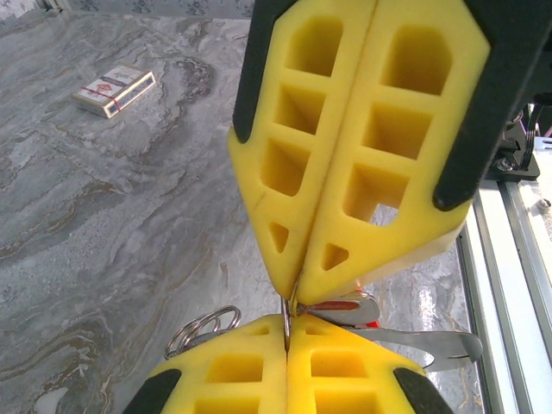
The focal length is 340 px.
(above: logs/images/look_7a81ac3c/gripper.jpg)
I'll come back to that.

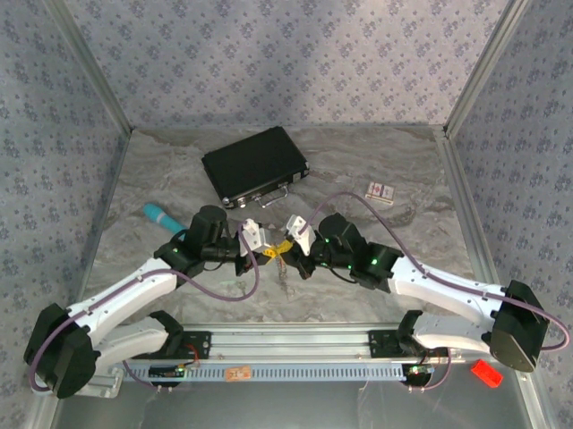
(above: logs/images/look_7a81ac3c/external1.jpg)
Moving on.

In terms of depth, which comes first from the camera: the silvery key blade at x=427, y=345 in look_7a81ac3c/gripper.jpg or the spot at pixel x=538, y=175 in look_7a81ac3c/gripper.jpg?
the silvery key blade at x=427, y=345 in look_7a81ac3c/gripper.jpg
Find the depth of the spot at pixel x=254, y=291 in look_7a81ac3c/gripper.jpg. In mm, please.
about 277 millimeters
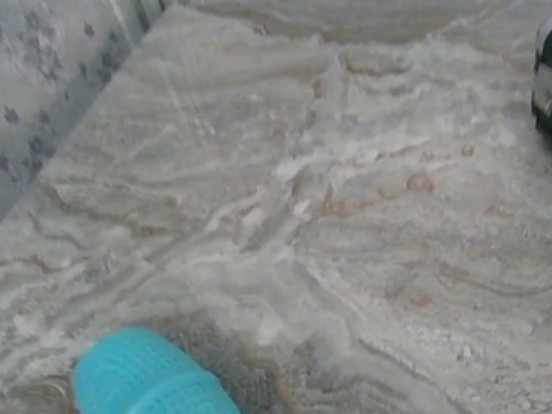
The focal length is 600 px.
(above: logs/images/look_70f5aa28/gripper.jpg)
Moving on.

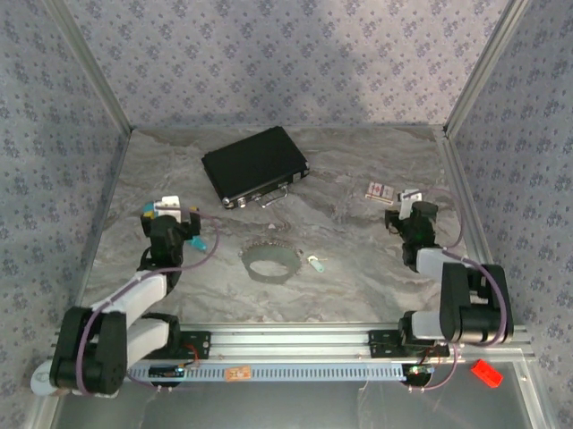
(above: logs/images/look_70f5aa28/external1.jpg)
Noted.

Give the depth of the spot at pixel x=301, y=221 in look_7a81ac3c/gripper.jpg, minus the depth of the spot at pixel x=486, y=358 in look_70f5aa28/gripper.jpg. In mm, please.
-154 millimeters
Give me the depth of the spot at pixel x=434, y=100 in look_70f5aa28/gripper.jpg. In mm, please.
about 350 millimeters
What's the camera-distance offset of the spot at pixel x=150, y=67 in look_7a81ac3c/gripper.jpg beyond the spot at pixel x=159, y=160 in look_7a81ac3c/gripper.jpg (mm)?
about 117 millimeters
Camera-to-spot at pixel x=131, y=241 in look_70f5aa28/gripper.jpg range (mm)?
about 321 millimeters
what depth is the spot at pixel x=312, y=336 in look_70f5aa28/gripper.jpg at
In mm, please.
about 249 millimeters
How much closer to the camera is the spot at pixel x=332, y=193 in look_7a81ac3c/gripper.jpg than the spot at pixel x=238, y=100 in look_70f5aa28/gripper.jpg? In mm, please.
334 millimeters
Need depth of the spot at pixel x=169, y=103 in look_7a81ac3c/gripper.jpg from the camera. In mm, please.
about 434 millimeters
